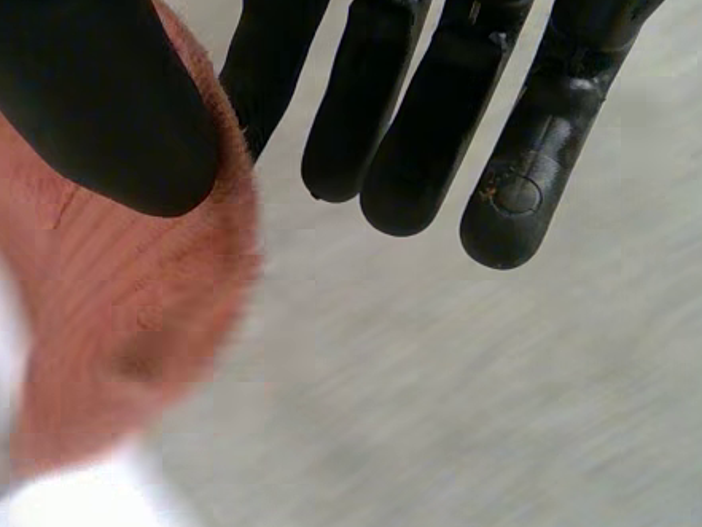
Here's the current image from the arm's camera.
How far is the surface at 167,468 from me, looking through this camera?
58.4 cm
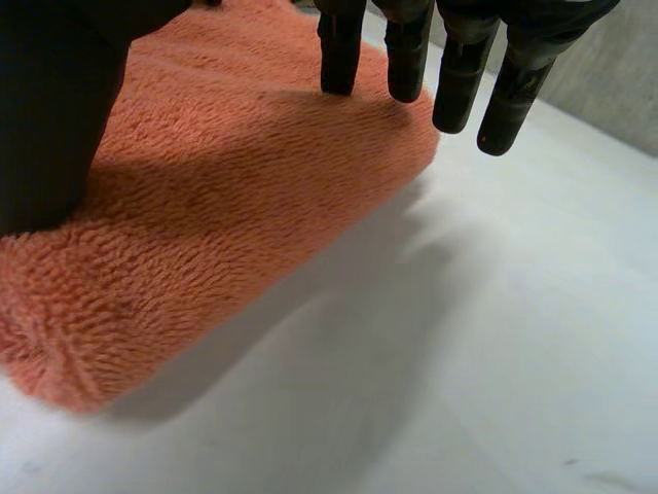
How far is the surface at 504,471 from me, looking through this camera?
12.3 cm
